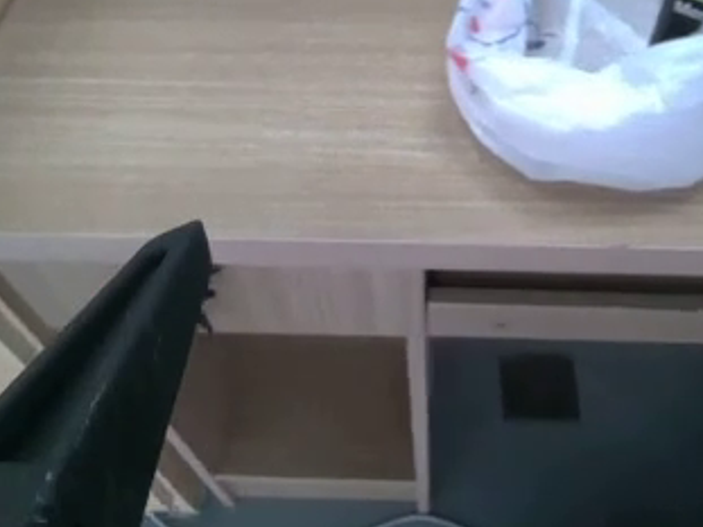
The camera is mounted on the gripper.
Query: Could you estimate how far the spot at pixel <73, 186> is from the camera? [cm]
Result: ~48.9 cm
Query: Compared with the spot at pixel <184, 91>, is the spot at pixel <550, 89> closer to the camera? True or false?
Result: true
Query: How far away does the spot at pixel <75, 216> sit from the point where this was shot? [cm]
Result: ~47.5 cm
